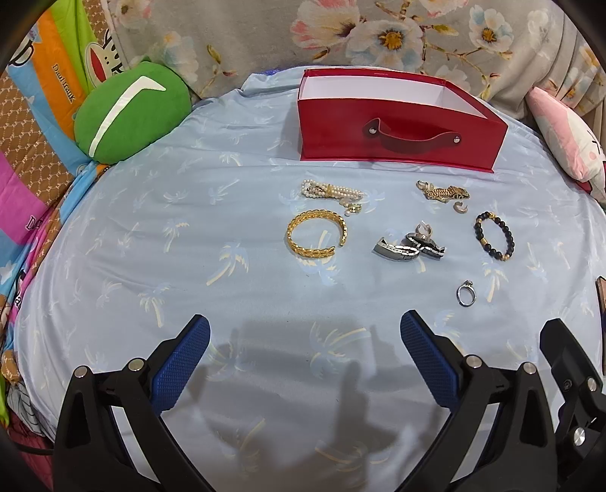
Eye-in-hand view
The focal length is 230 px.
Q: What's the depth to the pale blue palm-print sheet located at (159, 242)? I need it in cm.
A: 24.6cm
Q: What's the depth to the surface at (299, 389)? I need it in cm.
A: 14.3cm
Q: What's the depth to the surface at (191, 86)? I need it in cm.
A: 51.9cm
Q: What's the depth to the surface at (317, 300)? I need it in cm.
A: 18.7cm
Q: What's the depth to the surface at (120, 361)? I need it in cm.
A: 15.3cm
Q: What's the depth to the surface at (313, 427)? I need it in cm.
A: 12.3cm
